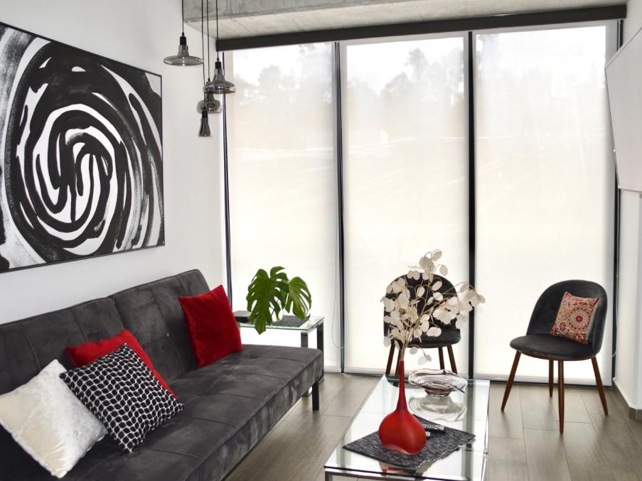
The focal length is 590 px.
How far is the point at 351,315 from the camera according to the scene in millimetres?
4817

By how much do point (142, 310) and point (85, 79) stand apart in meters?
1.31

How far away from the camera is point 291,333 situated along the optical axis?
5.03m

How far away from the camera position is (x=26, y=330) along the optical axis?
2.55 m

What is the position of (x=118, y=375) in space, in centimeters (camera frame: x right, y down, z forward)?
(-87, 58, 253)

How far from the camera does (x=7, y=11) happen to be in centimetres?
270

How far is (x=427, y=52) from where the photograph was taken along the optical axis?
451cm

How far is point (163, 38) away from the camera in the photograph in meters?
4.04

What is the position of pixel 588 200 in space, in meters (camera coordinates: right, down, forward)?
(1.94, -0.29, 4.31)

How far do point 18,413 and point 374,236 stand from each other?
9.94ft

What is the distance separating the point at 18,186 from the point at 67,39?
887 mm

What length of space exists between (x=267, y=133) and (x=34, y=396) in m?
3.07

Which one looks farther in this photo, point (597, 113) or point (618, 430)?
point (597, 113)

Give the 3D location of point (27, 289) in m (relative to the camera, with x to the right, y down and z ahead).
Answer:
(-1.41, 0.24, 2.83)

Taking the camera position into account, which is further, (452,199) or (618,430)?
(452,199)

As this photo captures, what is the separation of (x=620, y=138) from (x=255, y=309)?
2537 millimetres

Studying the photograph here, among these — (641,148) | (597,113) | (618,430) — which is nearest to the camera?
(641,148)

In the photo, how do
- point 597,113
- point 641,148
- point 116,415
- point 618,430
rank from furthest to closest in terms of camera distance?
point 597,113, point 618,430, point 641,148, point 116,415

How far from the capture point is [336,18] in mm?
4352

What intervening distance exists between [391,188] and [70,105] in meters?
2.45

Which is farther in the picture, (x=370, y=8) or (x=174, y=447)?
(x=370, y=8)

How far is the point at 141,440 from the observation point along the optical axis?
2.46 metres

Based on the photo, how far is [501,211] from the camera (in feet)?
14.6
